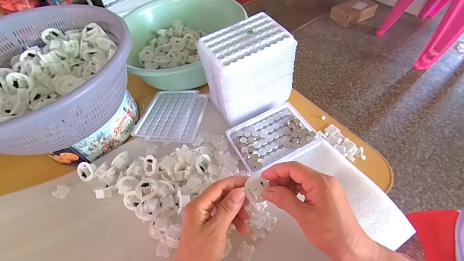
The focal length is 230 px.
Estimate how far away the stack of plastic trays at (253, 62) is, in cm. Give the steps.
Edge pixels: (207, 82), (297, 43)
Real size ≈ 17.1 cm
Apparent size = sqrt((297 - 207)^2 + (82 - 43)^2) = 98 px
Depth = focal length * real size / apparent size = 230 * 17.1 / 98 = 40.1 cm
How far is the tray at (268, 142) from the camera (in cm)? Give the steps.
Edge pixels: (238, 155), (307, 122)
Real size ≈ 13.0 cm
Apparent size = sqrt((307 - 238)^2 + (155 - 122)^2) = 76 px
Depth = focal length * real size / apparent size = 230 * 13.0 / 76 = 39.3 cm
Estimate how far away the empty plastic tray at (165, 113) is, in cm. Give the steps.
Edge pixels: (131, 134), (207, 94)
Real size ≈ 17.0 cm
Apparent size = sqrt((207 - 131)^2 + (134 - 94)^2) = 86 px
Depth = focal length * real size / apparent size = 230 * 17.0 / 86 = 45.5 cm
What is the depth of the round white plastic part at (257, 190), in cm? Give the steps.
Edge pixels: (256, 175), (256, 203)
Real size ≈ 3.5 cm
Apparent size = 203 - 175 = 28 px
Depth = focal length * real size / apparent size = 230 * 3.5 / 28 = 28.8 cm
